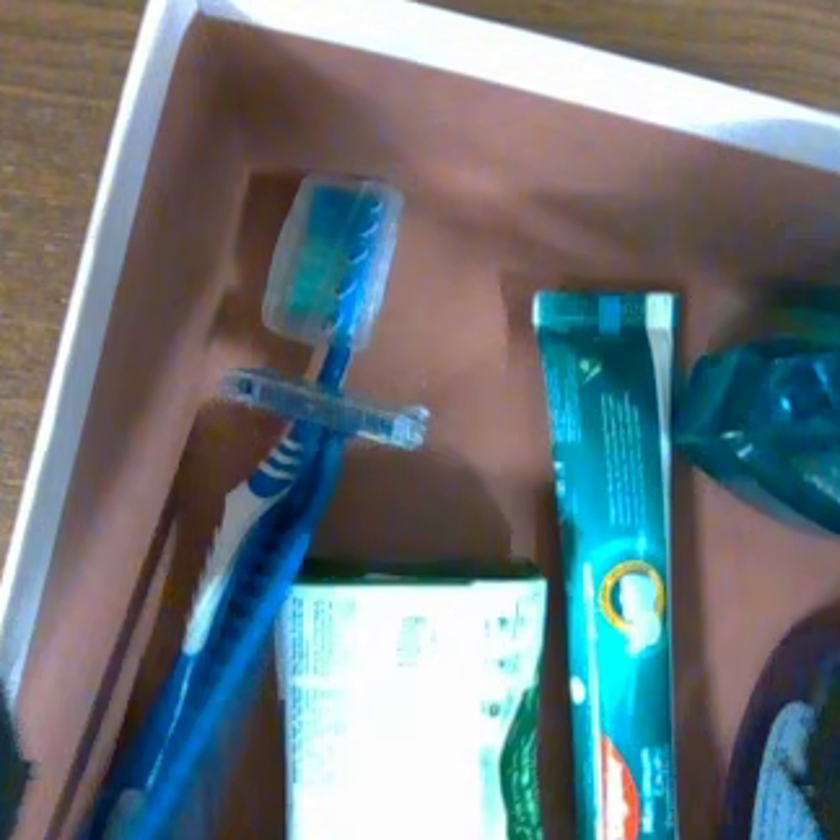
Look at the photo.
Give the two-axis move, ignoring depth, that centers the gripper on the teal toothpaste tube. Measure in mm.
right: 42 millimetres and up: 7 millimetres
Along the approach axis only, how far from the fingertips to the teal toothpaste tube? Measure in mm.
~109 millimetres
